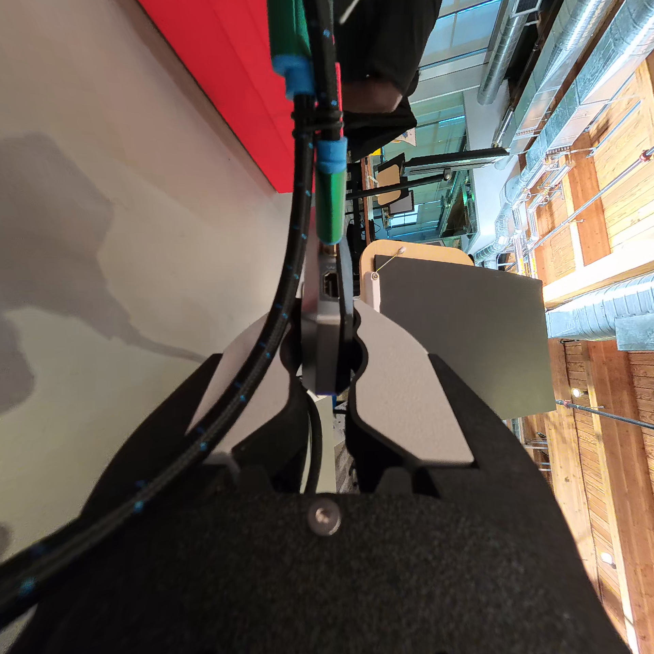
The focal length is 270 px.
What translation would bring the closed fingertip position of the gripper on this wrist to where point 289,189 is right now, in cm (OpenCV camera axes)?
(-5.5, -19.3, 26.3)

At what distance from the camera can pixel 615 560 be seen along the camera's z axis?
11.578 feet

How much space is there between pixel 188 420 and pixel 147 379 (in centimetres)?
14.0

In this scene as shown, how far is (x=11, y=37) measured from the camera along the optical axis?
12.6 cm

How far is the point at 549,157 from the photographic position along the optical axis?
354.8 centimetres

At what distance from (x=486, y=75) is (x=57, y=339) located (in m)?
6.95

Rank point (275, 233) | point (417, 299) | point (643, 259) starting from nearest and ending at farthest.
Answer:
1. point (275, 233)
2. point (417, 299)
3. point (643, 259)

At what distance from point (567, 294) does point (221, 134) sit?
4.42 m

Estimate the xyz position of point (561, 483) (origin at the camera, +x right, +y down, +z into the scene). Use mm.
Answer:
(3677, 2449, 4302)

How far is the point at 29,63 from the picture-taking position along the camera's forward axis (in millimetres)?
132

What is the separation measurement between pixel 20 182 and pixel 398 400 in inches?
7.42

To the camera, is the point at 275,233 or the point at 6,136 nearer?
the point at 6,136

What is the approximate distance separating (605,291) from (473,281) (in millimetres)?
2919

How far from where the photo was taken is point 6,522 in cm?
11.3

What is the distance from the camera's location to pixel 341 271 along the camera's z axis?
0.10 metres

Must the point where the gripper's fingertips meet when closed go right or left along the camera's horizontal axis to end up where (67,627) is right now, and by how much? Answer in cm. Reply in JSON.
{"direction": "left", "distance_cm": 3.5}

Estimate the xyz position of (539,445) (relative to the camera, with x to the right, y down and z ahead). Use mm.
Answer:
(3700, 2059, 4773)

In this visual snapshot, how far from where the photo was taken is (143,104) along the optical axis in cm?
19.3

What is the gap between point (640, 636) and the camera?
2.99 metres

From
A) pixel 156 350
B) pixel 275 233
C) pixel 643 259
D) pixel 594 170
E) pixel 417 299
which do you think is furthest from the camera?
pixel 594 170

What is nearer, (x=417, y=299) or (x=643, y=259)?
(x=417, y=299)

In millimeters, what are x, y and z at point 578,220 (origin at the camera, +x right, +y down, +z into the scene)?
(3253, -1375, 3544)

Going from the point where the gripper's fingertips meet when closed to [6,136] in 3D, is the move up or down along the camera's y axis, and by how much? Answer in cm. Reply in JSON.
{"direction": "up", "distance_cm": 7.4}

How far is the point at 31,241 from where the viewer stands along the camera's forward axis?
0.419ft

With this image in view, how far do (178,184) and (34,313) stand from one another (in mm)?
146

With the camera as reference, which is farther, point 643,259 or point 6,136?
point 643,259

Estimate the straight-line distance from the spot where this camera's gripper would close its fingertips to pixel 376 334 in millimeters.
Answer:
47
